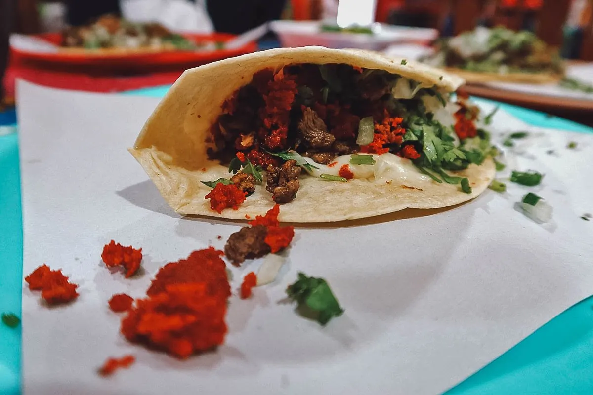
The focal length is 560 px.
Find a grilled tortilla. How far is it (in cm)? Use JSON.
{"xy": [372, 189], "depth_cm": 22.0}
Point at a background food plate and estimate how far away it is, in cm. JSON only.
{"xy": [130, 56], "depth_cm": 42.9}
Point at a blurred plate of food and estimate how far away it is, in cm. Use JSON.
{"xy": [124, 45], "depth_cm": 50.1}
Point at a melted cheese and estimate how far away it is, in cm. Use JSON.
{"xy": [376, 170], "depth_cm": 23.0}
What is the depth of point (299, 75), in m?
0.24
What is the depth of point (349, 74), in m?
0.24
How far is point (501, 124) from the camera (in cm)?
33.0
